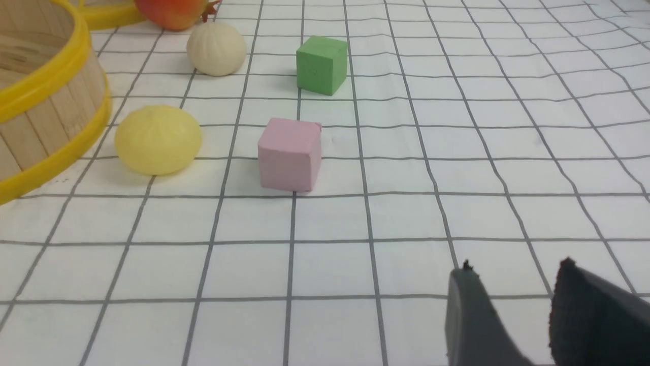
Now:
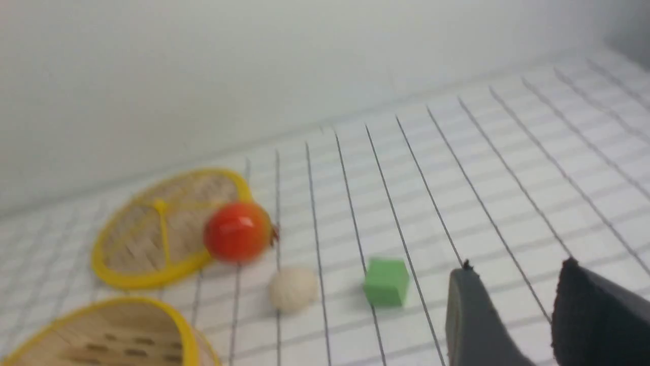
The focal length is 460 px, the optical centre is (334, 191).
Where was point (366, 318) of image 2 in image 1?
[290, 97]
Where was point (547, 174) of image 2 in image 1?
[509, 39]
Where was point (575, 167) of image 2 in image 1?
[537, 39]
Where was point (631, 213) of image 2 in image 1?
[581, 76]
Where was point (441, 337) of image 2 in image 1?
[364, 120]
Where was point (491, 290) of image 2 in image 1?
[428, 99]
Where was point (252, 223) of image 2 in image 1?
out of view
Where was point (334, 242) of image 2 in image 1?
[276, 41]
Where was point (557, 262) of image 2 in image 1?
[500, 93]
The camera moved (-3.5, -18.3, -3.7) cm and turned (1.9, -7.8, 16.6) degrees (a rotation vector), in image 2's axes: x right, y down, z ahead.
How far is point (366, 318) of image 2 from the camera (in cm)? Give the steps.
In image 1: (290, 97)
Lens distortion: small
With the camera's turn undone = (290, 97) rotated by (-1.9, 7.8, -16.6) degrees = (329, 121)
Disparity in y = 121 - 318 = -197 px
Pixels from centre = 121 - 191 = -70 px
Depth = (focal length · move down - pixels from centre · move ahead) / disparity = (460 · (-18.3) - (-70) · (-3.7)) / (-197) = (-8418 - 259) / (-197) = -8677 / (-197) = 44.0 cm
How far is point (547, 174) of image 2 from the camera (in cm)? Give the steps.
In image 1: (509, 39)
Lens distortion: small
With the camera's turn undone = (509, 39) rotated by (-1.9, 7.8, -16.6) degrees = (529, -7)
Disparity in y = -7 - 174 = -181 px
Pixels from centre = -7 - 191 = -198 px
Depth = (focal length · move down - pixels from centre · move ahead) / disparity = (460 · (-18.3) - (-198) · (-3.7)) / (-181) = (-8418 - 732.6) / (-181) = -9150.6 / (-181) = 50.6 cm
